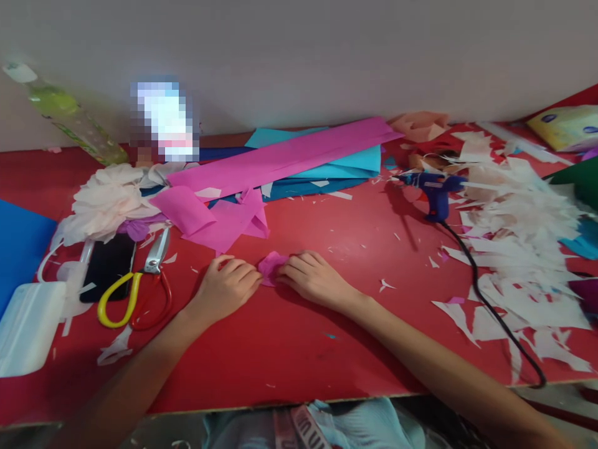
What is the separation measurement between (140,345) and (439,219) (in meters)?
0.561

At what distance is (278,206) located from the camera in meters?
0.391

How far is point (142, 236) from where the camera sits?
297mm

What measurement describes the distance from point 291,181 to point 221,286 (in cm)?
29.5

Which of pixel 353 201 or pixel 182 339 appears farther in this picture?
pixel 353 201

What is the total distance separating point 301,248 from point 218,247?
147 mm

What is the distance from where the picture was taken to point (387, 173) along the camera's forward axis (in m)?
0.493

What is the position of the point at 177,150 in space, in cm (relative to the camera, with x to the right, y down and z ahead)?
(-25.1, -20.4, 36.2)

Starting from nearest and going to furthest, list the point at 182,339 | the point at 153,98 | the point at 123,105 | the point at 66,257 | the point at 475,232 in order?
1. the point at 182,339
2. the point at 66,257
3. the point at 123,105
4. the point at 153,98
5. the point at 475,232

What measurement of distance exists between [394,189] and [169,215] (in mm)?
460

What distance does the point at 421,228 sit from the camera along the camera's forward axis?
1.421 feet

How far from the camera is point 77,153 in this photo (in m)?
0.373

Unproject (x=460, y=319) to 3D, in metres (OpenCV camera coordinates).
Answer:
(0.233, 0.190, 0.357)

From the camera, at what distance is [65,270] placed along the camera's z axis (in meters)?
0.240

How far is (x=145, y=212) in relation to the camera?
1.012 feet

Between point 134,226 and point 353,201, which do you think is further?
point 353,201

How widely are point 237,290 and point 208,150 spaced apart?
0.375 meters

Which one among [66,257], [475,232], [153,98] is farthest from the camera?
[475,232]

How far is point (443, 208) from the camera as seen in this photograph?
16.38 inches

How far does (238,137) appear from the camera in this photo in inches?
16.79

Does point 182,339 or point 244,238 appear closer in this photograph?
point 182,339

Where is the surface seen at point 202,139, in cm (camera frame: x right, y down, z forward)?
(-21.7, -25.7, 41.0)

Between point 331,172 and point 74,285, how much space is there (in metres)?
0.542
